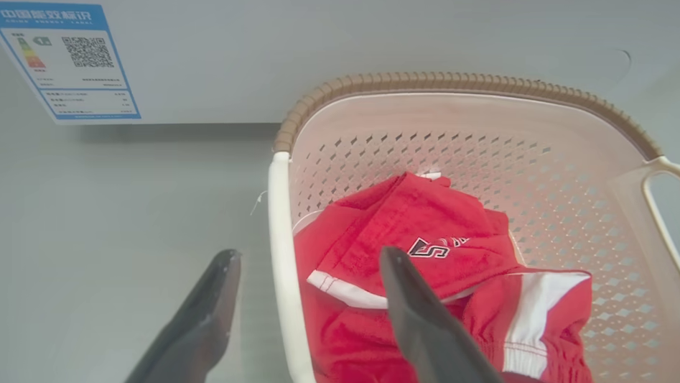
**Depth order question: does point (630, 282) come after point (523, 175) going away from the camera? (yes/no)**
No.

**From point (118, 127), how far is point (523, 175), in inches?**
16.2 inches.

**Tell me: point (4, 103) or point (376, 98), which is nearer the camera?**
Point (376, 98).

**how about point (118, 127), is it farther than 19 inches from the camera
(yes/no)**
No.

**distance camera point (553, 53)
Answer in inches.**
13.1 inches.

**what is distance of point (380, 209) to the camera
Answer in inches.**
11.5 inches.

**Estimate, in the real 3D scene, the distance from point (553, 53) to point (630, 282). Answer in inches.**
8.2 inches.

